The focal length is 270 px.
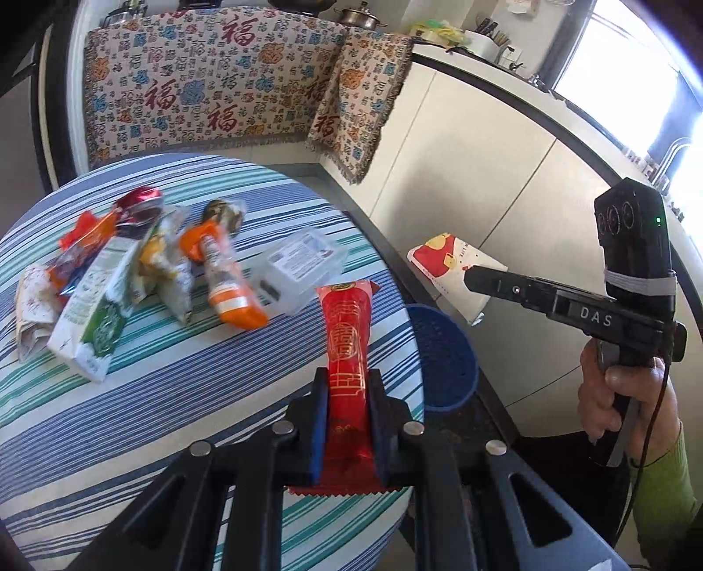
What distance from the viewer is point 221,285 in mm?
202

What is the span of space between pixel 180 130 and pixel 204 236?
82.3 cm

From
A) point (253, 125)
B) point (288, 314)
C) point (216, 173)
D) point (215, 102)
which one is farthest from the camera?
point (253, 125)

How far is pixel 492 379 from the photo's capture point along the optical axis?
28.40 inches

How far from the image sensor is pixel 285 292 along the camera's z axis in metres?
0.24

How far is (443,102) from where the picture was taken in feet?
1.86

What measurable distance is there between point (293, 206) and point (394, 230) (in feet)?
2.07

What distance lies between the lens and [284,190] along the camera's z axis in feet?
1.15

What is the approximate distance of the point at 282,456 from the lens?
67mm

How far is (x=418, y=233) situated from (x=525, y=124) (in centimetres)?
48.1

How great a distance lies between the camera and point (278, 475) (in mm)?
59

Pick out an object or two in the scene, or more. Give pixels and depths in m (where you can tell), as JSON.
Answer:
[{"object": "striped tablecloth", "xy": [185, 395], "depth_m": 0.165}, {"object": "hanging cloth", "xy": [211, 84]}]

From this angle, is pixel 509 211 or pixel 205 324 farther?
pixel 509 211

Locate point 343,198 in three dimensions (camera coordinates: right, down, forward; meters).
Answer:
(-0.019, -0.449, 1.097)

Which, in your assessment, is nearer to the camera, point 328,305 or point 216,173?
point 328,305

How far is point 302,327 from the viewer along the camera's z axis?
9.14 inches

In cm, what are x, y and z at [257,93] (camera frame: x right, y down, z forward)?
(-31.8, -73.9, 69.6)

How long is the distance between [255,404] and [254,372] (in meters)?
0.03
